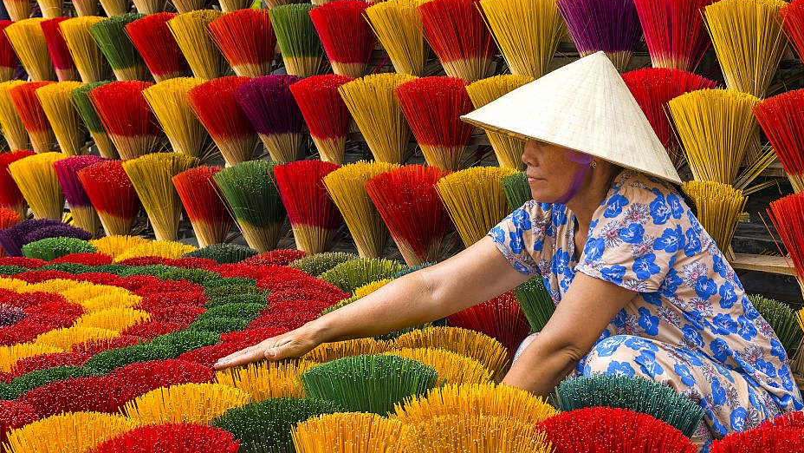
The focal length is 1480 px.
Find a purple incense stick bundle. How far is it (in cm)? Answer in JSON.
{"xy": [602, 22], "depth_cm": 368.7}
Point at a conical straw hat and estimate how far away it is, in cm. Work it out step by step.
Location: (581, 116)
Opposite edges: (473, 110), (664, 147)
Span in the image = sqrt((664 - 473)**2 + (147 - 110)**2) = 195 px
True span ~ 38.9 cm
Distance from the camera = focal length * true span / span in the image = 1480 * 38.9 / 195 = 295.2 cm
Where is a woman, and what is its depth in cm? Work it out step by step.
Location: (594, 266)
Opposite edges: (230, 355), (785, 355)
Span in the image = 785 - 230 = 555 px
True span ~ 110.1 cm
Distance from the camera = focal length * true span / span in the image = 1480 * 110.1 / 555 = 293.6 cm
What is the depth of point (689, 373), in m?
2.820
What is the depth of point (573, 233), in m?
3.084
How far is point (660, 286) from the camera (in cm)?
291.5
